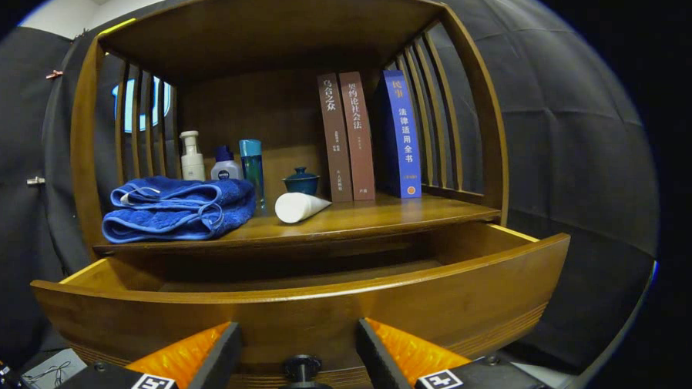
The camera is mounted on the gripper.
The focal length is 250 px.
Please tell me the depth of the surface at (449, 210) as seen from the camera. Use millimetres. Answer: 312
Can you tell me which is farther away, the surface at (103, 196) or the surface at (498, 203)? Answer: surface at (103, 196)
What's the camera's distance to the surface at (251, 308)? Use millimetres. Answer: 126
What's nearer the camera in this picture, the surface at (138, 256) or the surface at (256, 154)? Answer: surface at (138, 256)
